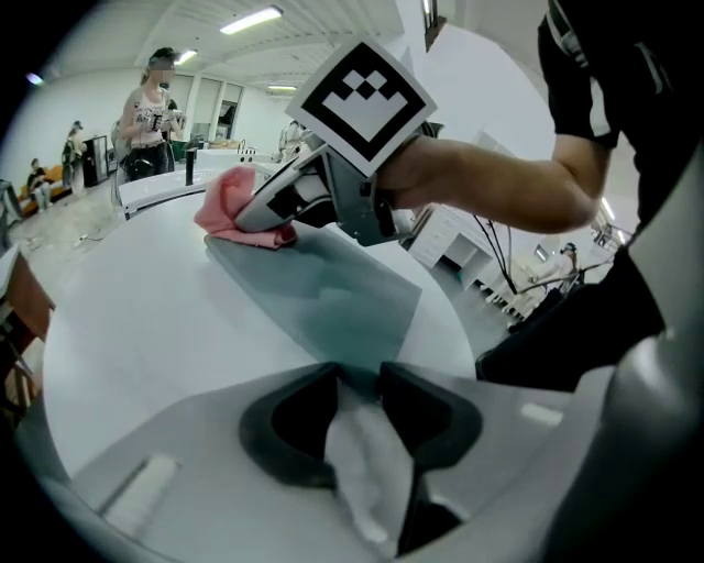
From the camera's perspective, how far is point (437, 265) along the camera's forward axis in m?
2.504

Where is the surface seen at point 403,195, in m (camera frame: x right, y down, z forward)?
(0.041, -0.073, 0.132)

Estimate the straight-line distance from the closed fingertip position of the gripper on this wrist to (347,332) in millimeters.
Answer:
33

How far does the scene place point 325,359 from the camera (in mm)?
122

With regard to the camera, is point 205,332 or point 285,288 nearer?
point 205,332

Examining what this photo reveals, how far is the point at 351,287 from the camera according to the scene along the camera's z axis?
172 millimetres

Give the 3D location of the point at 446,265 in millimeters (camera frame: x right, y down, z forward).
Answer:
(1563, -237, 2664)

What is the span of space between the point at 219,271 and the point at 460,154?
22.1 centimetres

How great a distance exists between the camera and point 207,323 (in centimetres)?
9.6

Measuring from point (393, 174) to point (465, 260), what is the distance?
2983mm

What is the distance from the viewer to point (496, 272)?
2291mm

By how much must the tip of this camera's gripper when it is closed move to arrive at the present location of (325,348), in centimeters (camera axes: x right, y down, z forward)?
(-3.1, -0.2, 0.7)

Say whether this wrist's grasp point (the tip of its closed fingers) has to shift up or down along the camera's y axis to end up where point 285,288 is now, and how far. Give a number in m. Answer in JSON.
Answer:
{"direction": "up", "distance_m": 0.045}

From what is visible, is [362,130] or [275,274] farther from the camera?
[275,274]

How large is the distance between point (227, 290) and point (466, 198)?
0.213 m

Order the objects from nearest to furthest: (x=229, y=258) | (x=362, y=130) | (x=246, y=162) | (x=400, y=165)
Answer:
(x=362, y=130) < (x=400, y=165) < (x=229, y=258) < (x=246, y=162)

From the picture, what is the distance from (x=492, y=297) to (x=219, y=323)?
10.639 feet

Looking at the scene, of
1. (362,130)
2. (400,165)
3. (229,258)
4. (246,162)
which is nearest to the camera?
(362,130)

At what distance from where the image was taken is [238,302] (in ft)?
0.384

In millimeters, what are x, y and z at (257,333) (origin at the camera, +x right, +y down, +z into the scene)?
(-72, 40, 108)

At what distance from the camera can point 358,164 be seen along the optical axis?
0.088m

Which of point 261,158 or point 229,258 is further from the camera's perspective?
point 261,158

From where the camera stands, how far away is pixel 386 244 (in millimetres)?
334

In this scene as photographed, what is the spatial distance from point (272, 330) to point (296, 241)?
0.382 feet

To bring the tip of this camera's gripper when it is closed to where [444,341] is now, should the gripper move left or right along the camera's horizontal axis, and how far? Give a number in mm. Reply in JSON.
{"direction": "right", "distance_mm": 102}

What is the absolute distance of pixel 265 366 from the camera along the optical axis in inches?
3.74

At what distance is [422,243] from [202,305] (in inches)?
93.97
